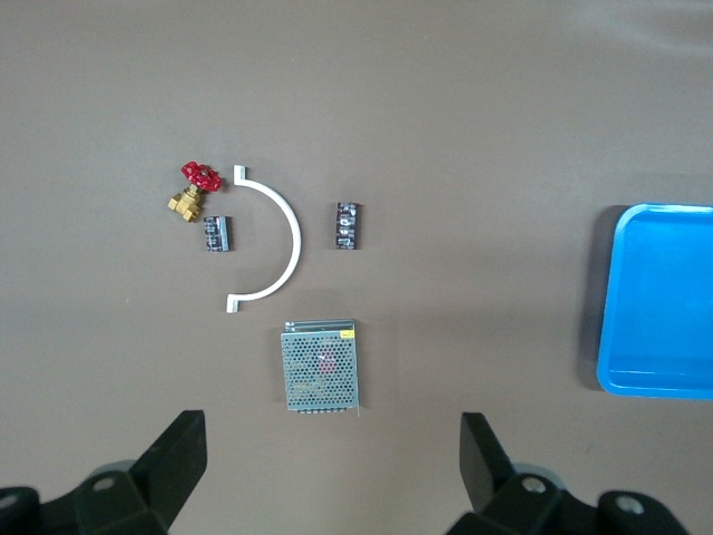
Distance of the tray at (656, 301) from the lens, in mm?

~603 mm

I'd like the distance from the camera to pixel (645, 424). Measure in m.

~0.632 m

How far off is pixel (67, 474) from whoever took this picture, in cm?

~64.9 cm

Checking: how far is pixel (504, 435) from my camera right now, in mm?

~636 mm

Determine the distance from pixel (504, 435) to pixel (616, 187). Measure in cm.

~38.5 cm

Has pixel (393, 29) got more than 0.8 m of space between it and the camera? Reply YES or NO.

NO

